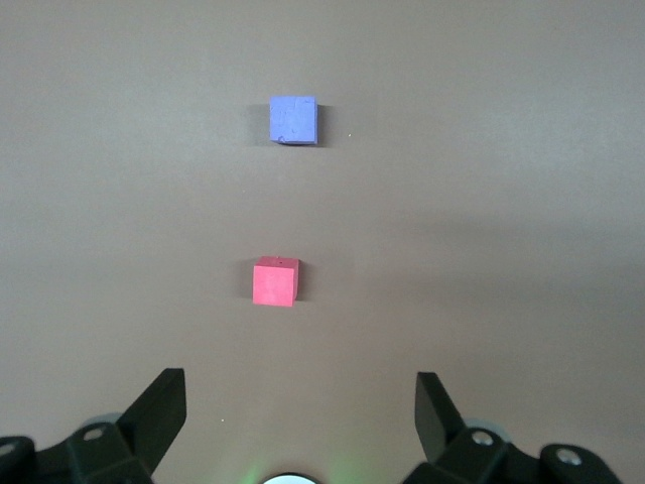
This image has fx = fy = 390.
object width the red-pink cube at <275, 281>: 2.6 inches.
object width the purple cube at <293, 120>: 2.6 inches.
